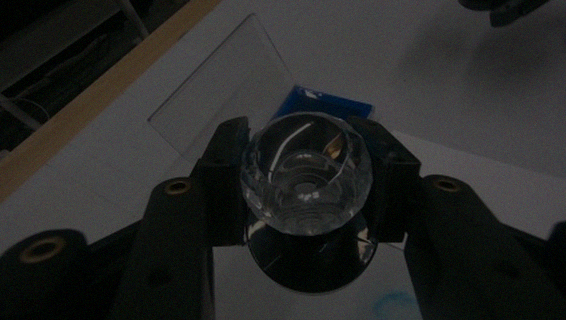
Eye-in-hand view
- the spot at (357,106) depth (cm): 28
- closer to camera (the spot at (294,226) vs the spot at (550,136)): spot at (294,226)
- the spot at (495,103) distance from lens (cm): 27
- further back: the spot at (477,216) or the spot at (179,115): spot at (179,115)
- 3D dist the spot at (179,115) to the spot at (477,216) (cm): 20
